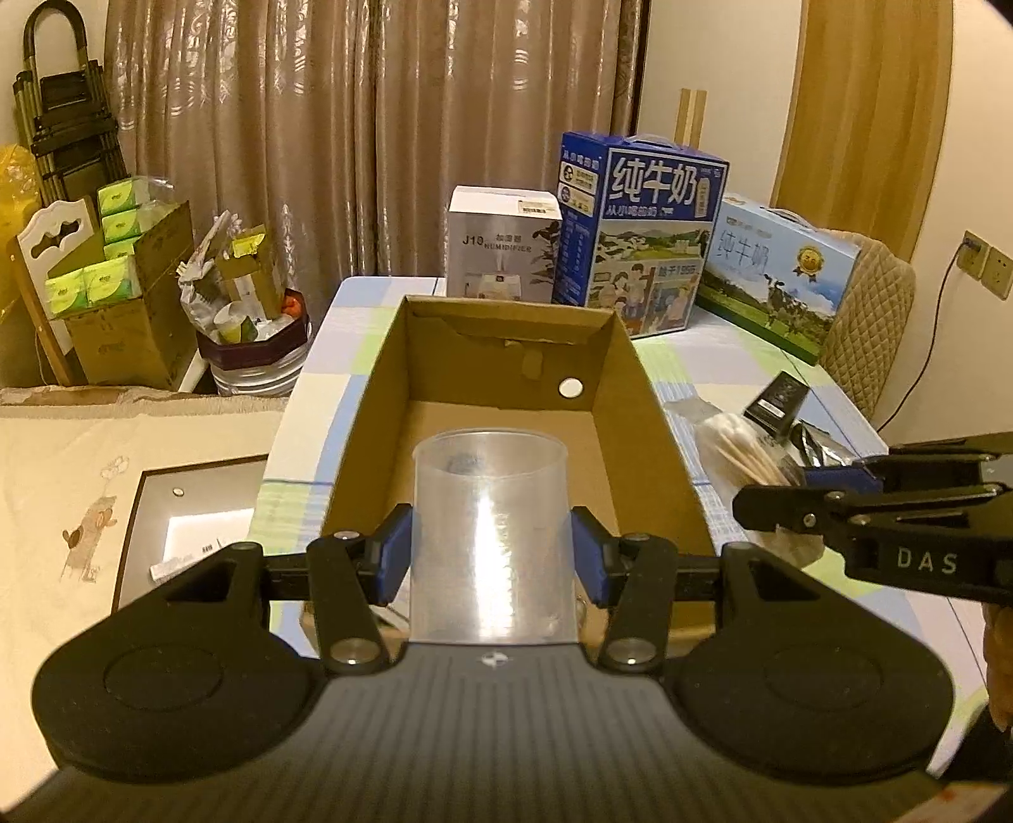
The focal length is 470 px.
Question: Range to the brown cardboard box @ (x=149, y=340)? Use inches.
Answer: Approximately 34.3 inches.

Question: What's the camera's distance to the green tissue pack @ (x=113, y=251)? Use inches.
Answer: Approximately 37.5 inches.

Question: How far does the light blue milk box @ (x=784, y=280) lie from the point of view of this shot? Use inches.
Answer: Approximately 25.4 inches.

